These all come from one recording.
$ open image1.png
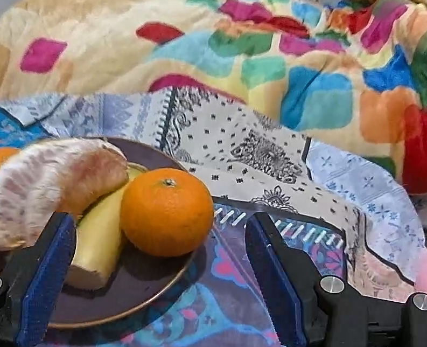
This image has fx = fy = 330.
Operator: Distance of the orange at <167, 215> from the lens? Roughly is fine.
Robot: I'd say 20 centimetres.
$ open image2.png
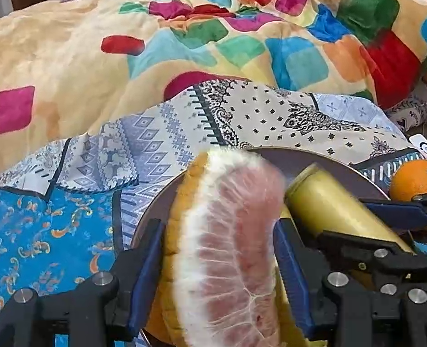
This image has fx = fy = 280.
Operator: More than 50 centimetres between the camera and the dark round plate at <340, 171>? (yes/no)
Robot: No.
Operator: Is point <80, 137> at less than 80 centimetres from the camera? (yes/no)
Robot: Yes.
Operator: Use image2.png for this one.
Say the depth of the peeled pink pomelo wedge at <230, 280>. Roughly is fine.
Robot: It's about 10 centimetres away.
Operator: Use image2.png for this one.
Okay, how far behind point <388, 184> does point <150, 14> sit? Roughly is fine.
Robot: Just about 40 centimetres.
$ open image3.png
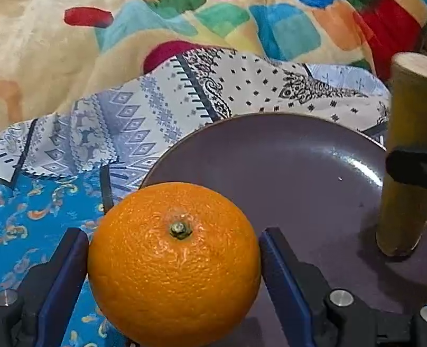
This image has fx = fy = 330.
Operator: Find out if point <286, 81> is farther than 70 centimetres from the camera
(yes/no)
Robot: No.
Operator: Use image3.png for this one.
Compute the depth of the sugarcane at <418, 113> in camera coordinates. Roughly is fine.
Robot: Looks like 13 centimetres.
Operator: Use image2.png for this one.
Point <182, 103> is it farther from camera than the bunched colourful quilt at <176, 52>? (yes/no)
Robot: No.
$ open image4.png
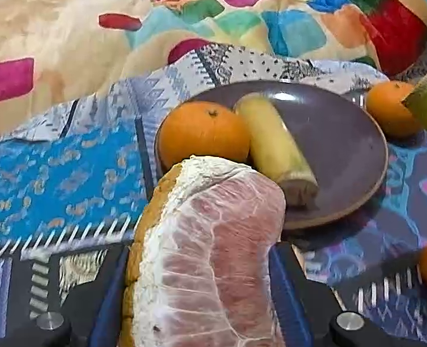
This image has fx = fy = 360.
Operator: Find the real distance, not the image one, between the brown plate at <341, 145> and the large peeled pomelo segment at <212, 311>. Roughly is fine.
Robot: Roughly 24 centimetres.
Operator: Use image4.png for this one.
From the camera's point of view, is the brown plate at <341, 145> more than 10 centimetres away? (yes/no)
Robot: Yes.
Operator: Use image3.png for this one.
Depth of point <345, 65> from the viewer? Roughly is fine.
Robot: Roughly 48 centimetres from the viewpoint.
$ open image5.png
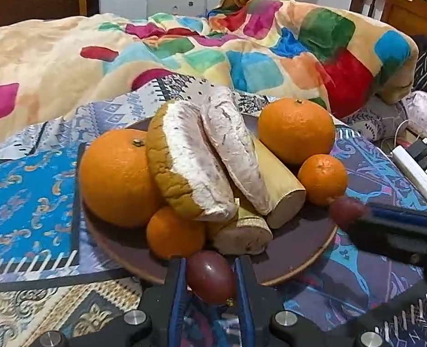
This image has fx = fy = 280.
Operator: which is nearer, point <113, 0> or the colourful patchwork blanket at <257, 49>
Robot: The nearer one is the colourful patchwork blanket at <257, 49>.
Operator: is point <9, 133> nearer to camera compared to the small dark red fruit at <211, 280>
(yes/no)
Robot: No.
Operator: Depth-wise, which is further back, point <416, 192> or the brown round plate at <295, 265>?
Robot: The farther one is point <416, 192>.
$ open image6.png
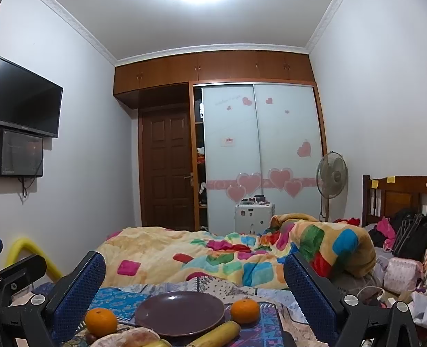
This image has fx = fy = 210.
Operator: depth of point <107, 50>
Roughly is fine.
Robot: Around 211 centimetres.
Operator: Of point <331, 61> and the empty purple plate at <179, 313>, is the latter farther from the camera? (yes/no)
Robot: No.
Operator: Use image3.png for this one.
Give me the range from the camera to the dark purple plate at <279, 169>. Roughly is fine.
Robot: 23 centimetres or so.
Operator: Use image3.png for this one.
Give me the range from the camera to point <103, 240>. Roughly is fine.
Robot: 10 centimetres from the camera.
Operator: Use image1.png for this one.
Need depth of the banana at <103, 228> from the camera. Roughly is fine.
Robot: Around 22 centimetres.
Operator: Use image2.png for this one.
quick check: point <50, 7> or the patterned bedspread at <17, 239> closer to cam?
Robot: Pretty sure it's the patterned bedspread at <17, 239>.
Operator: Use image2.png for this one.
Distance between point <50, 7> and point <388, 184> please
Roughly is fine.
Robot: 89 centimetres
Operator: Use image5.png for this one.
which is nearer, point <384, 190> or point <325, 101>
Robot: Point <384, 190> is nearer.
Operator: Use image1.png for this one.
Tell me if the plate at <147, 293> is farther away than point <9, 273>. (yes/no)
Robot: Yes.
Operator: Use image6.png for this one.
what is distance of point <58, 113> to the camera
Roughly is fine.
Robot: Around 131 centimetres.
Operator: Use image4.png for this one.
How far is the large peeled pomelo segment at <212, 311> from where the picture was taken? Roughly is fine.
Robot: It's about 10 centimetres away.
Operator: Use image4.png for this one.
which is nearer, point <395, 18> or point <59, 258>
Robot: Point <59, 258> is closest.
